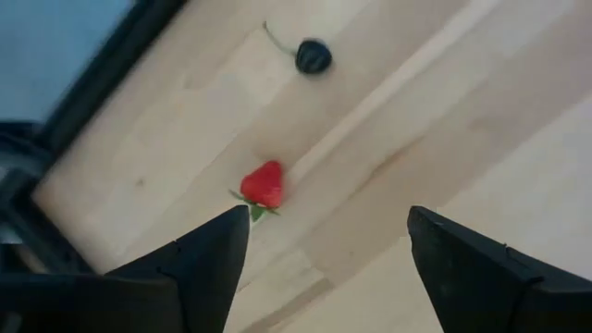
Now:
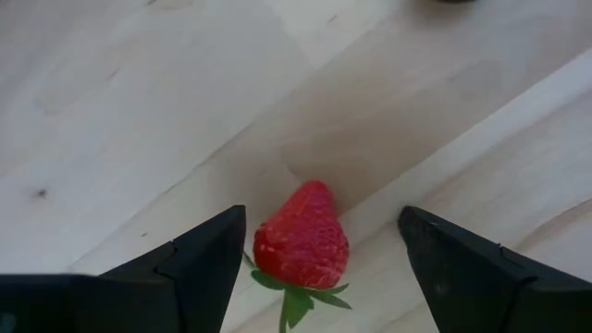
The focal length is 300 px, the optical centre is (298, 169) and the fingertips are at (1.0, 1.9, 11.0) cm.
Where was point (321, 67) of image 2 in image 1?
[264, 105]
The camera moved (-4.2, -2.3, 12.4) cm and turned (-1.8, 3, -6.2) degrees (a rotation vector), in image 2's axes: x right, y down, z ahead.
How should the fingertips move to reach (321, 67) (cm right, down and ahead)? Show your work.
In image 1: (264, 105)
Lens distortion: small
Corrected for the turn = (264, 105) rotated by (1.8, -3, 6.2) degrees = (255, 90)
Parallax in x = 255 - 321 = -66 px
Pixels from centre = 255 - 298 = -43 px
Depth = (focal length * move right - pixels from centre * move ahead) / parallax = (300 * (-4.2) - (-43) * 12.4) / (-66) = (-1260 - (-533.2)) / (-66) = -726.8 / (-66) = 11.0 cm
Right of the camera = (x - centre x) * depth / focal length = (321 - 298) * 11.0 / 300 = 0.8 cm
Down from the camera = (y - centre y) * depth / focal length = (67 - 169) * 11.0 / 300 = -3.7 cm
Offset = (right, down, depth) - fingertips = (0.8, -3.7, 11.0) - (1.0, 1.9, 11.0) = (-0.2, -5.6, 0.0) cm
Would closing now pinch that exact spot? no
